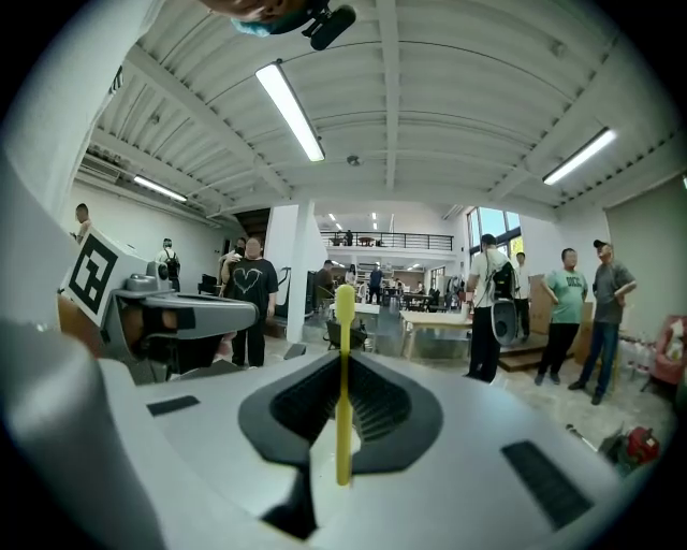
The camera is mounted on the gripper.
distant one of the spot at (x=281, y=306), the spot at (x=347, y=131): The spot at (x=281, y=306).
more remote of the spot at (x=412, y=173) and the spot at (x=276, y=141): The spot at (x=412, y=173).
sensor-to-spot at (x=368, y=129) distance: 1.36m.
